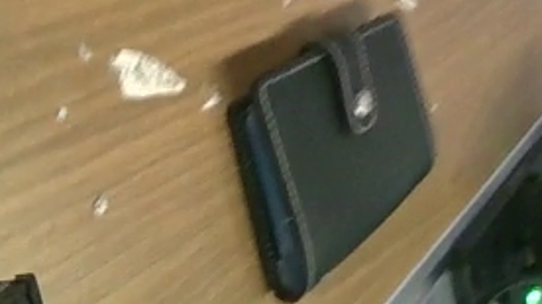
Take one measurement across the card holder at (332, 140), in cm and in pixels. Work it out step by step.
Physical size ~ 7.5 cm
Edges: (306, 49), (359, 242)
Size in the image = sqrt((359 - 306)**2 + (242 - 49)**2) = 200 px
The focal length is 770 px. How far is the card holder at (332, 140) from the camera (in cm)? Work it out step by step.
Distance from the camera = focal length * physical size / size in the image = 770 * 7.5 / 200 = 28.9 cm
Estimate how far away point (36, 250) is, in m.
0.191
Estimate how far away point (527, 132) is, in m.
0.509
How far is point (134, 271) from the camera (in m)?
0.217
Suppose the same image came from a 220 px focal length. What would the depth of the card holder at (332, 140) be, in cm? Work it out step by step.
Distance from the camera = focal length * physical size / size in the image = 220 * 7.5 / 200 = 8.2 cm
